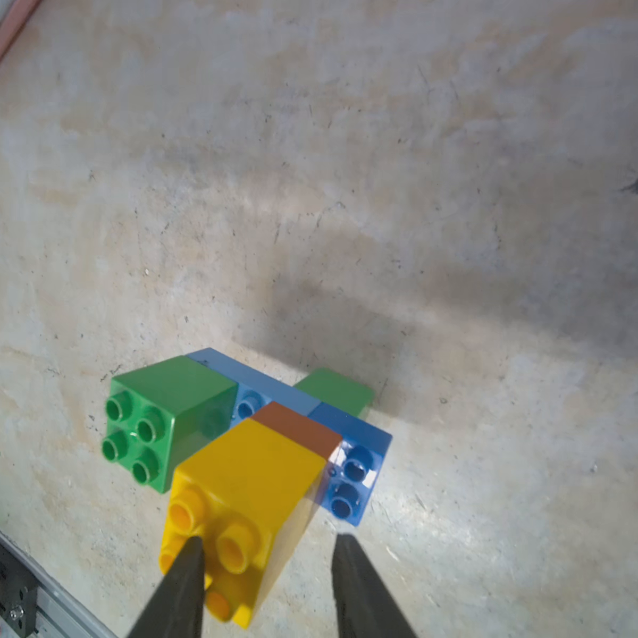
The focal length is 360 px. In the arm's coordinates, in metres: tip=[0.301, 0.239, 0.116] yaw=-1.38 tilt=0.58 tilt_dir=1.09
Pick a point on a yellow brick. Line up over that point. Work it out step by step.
Yellow brick: pixel (245, 469)
Spot straight below the gripper: (277, 542)
Offset right in the image ≈ -0.008 m
Offset up in the image ≈ 0.019 m
Image right, in the arm's axes = (cos(yaw), sin(yaw)) = (cos(-1.38), sin(-1.38)) = (0.190, -0.982)
Image up, in the arm's axes = (-sin(yaw), cos(yaw)) = (0.982, 0.190)
Move = offset right × image right + offset up × image up = -0.008 × (0.190, -0.982) + 0.019 × (0.982, 0.190) = (0.017, 0.011) m
Target = tip + move = (0.301, 0.239) + (0.017, 0.011) = (0.318, 0.250) m
Length of the move = √(0.017² + 0.011²) = 0.02025 m
Lined up before moving (within 0.02 m)? 0.02025 ≥ 0.02, so no
